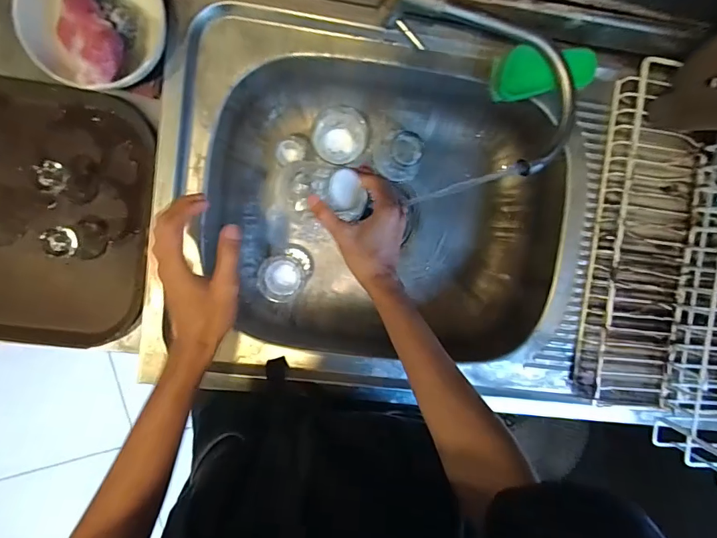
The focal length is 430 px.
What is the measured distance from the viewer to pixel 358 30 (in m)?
0.52

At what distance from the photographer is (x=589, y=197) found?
56.1 centimetres

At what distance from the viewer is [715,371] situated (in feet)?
1.96

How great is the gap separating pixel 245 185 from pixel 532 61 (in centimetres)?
40.9

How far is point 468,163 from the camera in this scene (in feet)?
2.14

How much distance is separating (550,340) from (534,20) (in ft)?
1.29

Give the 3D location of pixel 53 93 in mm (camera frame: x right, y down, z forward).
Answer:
(-364, -209, 515)

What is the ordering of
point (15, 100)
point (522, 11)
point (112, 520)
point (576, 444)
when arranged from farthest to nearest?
1. point (576, 444)
2. point (15, 100)
3. point (522, 11)
4. point (112, 520)

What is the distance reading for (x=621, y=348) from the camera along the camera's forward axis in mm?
593

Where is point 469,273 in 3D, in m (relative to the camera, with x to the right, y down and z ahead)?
(0.177, 0.007, 0.681)

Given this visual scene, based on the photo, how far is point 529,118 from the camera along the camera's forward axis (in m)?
0.59

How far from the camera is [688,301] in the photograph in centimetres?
56.3

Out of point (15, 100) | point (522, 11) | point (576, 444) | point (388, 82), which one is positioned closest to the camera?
point (522, 11)

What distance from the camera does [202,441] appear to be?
1.750ft

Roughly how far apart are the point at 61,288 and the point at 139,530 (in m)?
0.33

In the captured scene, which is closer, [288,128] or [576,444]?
[288,128]

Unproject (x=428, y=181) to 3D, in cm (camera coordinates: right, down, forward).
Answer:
(10.9, -13.7, 66.9)

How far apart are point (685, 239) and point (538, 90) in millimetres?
282

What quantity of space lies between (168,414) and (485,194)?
21.07 inches

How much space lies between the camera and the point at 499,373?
0.58 m

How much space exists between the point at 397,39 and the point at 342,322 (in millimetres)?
400

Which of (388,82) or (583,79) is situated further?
(388,82)

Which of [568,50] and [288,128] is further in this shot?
[288,128]
